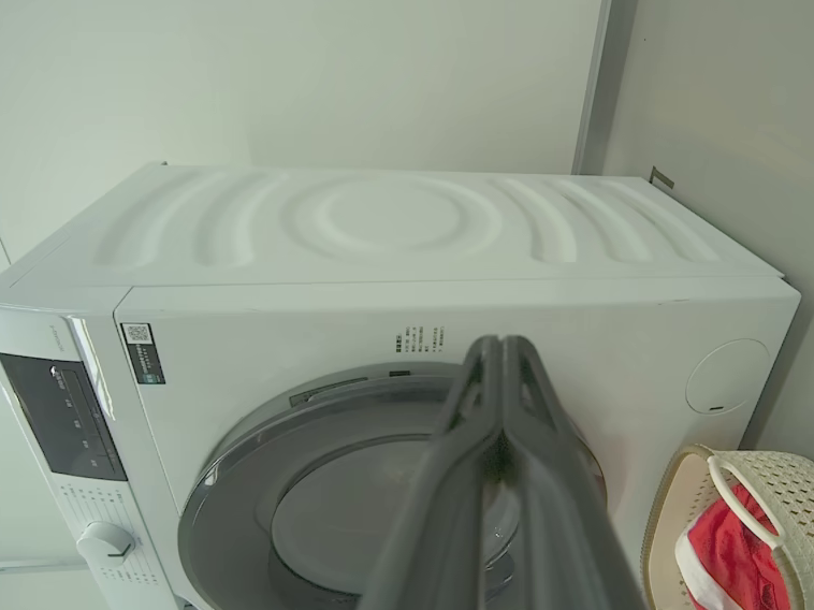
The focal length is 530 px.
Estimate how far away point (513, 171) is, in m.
0.999
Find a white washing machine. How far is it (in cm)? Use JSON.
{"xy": [232, 328], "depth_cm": 46.2}
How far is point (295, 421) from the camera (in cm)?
48.1
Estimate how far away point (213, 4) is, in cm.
81.3
